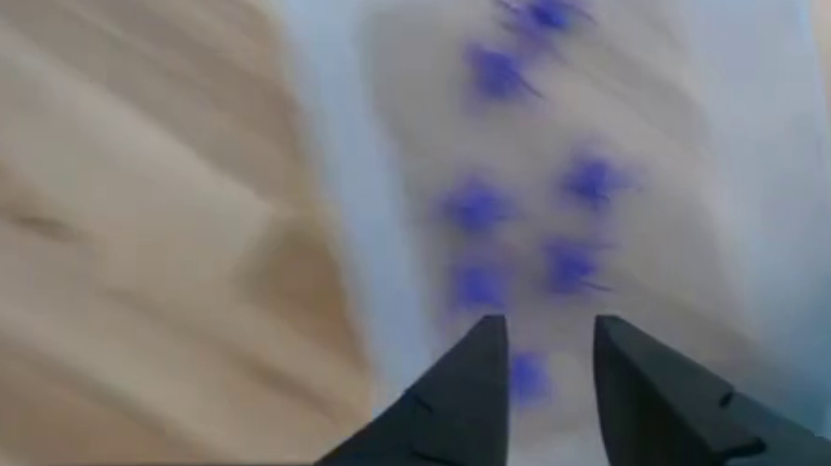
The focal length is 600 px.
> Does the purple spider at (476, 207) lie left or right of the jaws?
Left for the purple spider at (476, 207).
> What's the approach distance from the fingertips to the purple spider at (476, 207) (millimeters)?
109 mm along the approach axis.
